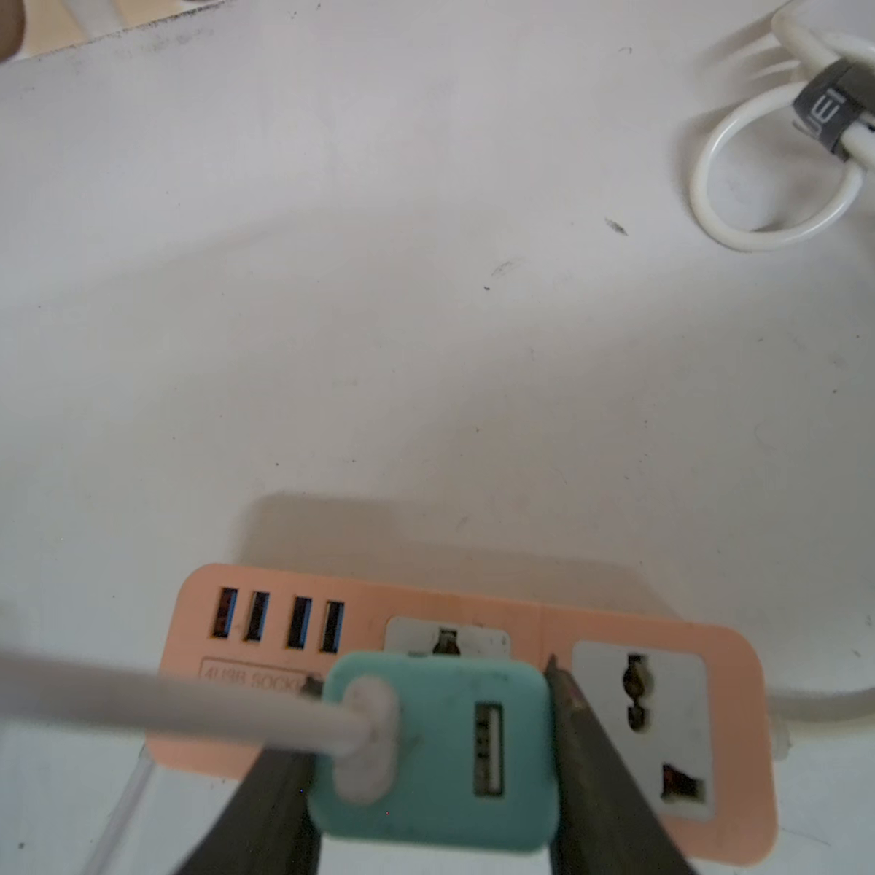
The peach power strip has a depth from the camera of 12.8 cm.
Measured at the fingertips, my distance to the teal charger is 2.3 cm.
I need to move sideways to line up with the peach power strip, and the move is 6.3 cm right.
